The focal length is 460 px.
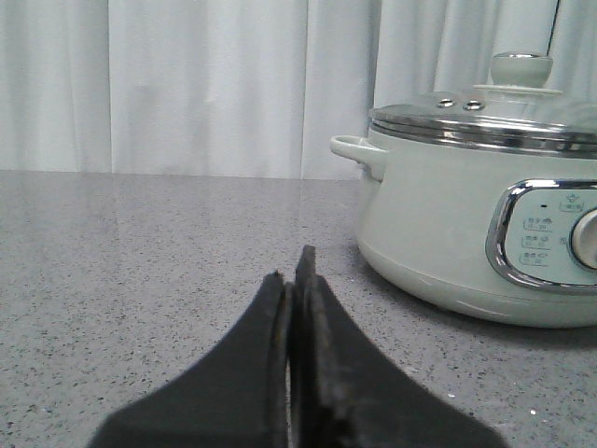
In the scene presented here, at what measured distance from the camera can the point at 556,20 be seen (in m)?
0.75

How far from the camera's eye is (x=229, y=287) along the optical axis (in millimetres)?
383

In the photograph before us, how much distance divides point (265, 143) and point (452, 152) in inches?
19.69

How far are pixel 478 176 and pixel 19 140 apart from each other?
72.7cm

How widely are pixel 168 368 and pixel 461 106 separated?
26.1cm

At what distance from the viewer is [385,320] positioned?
0.34m

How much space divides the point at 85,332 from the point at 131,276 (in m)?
0.09

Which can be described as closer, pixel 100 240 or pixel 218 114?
pixel 100 240

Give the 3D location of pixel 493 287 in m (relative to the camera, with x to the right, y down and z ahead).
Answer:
(0.131, 0.056, 0.309)

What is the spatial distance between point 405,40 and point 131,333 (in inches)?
24.25

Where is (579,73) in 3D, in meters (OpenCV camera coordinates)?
(0.474, -0.220, 0.780)

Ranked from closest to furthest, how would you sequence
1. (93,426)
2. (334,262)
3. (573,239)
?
(93,426)
(573,239)
(334,262)

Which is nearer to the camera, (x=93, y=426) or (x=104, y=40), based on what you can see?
(x=93, y=426)

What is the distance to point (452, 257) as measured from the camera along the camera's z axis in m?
0.32

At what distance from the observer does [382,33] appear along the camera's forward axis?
723mm

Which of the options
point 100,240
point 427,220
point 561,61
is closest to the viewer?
point 427,220

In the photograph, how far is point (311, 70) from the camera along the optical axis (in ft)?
2.42

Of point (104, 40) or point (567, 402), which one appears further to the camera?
point (104, 40)

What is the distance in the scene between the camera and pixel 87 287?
0.37 m

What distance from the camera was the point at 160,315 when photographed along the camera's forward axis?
1.096ft

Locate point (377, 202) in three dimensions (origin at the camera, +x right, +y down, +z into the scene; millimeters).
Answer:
(63, -1, 369)

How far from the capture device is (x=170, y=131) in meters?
0.75

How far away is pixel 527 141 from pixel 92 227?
17.33 inches
